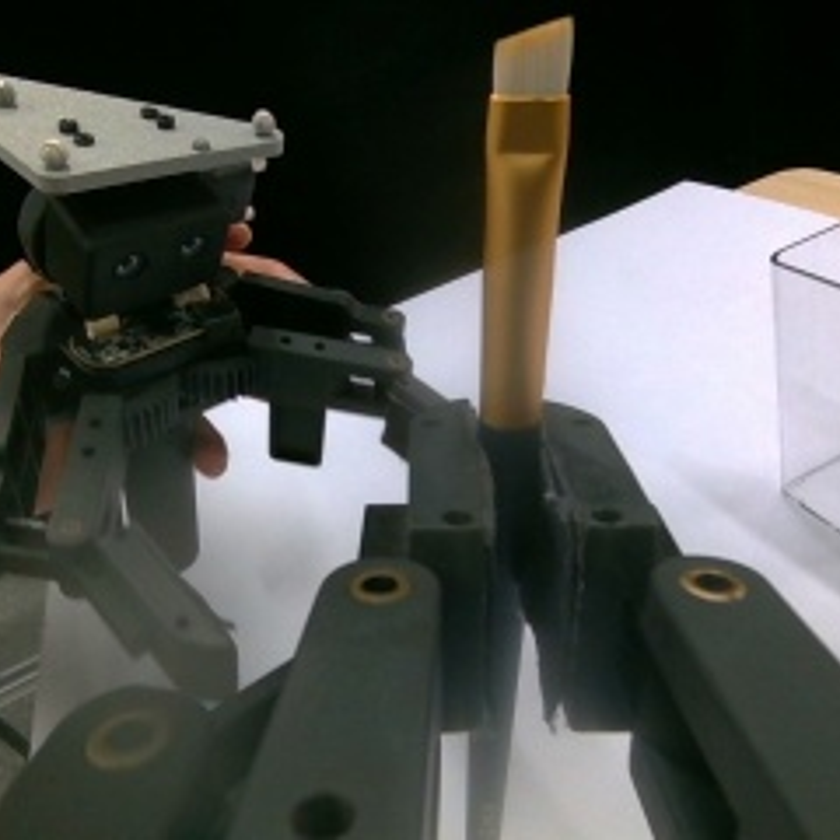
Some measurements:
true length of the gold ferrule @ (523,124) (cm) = 3.7
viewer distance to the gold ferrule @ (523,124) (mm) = 79
